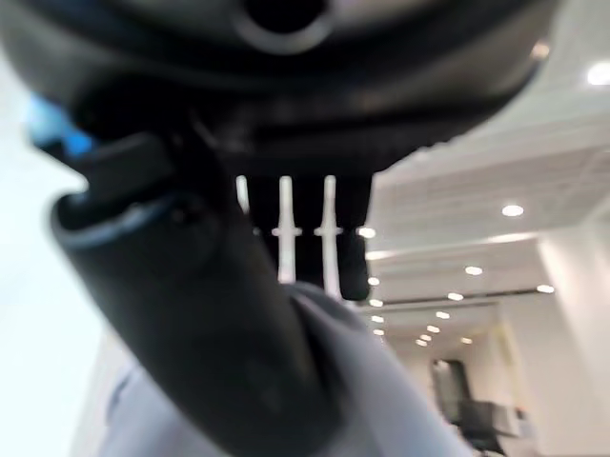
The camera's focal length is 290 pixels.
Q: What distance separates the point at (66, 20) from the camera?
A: From the lens, the point at (66, 20) is about 3.9 centimeters away.
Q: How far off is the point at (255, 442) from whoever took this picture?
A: The depth of the point at (255, 442) is 6.3 centimeters.
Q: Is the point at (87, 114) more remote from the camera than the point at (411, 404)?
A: no
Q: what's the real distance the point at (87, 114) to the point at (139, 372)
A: A straight line from the point at (87, 114) to the point at (139, 372) would be 6.5 centimeters long.
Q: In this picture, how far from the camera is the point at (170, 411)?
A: Measured from the camera, the point at (170, 411) is 6.8 centimeters away.
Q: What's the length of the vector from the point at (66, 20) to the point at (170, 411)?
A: The point at (66, 20) and the point at (170, 411) sit about 7.7 centimeters from each other.
